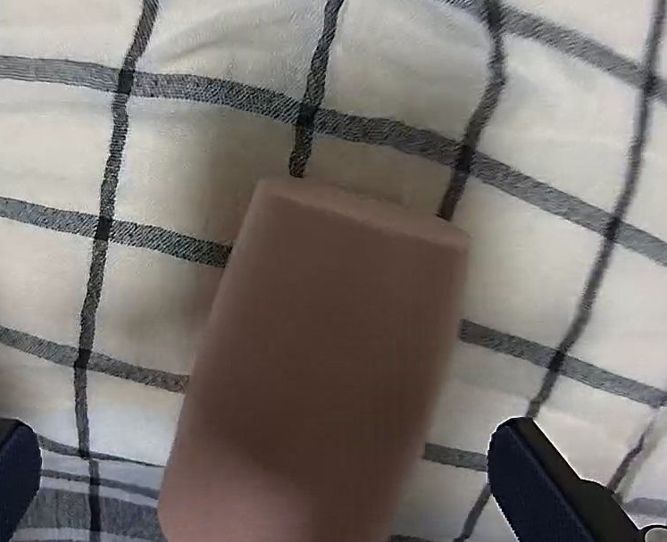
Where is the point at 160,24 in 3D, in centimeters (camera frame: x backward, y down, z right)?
(-15.2, -7.7, -5.2)

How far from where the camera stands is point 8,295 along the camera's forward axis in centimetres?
18.3

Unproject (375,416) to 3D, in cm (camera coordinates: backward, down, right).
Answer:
(-12.3, 3.3, 1.0)

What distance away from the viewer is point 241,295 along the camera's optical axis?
128 mm

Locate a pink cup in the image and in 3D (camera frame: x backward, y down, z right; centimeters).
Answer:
(308, 413), at (-12.0, 3.2, -0.5)

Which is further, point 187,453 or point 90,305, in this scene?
point 90,305

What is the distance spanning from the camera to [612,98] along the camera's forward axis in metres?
0.157

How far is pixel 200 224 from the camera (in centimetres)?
17.3

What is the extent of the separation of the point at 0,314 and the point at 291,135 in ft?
0.435

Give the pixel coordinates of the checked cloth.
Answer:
(165,12)

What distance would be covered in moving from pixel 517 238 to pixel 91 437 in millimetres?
180

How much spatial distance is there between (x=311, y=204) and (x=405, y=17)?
0.240 ft

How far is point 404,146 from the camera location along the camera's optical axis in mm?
164

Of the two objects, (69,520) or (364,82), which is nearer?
(364,82)

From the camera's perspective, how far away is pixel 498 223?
17.2 centimetres

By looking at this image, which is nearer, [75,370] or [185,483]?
[185,483]

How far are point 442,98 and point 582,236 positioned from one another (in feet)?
0.216

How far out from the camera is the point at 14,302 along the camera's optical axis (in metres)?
0.184

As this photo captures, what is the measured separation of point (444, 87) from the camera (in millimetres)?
158
